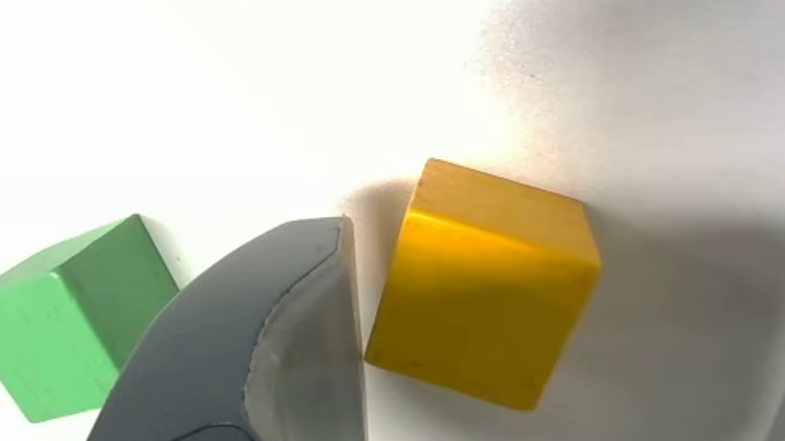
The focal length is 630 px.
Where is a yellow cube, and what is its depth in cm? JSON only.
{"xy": [496, 266], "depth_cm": 12.0}
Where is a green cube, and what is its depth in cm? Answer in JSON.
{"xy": [58, 322], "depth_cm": 16.0}
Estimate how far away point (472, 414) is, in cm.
19.4
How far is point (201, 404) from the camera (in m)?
0.078
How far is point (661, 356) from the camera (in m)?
0.172
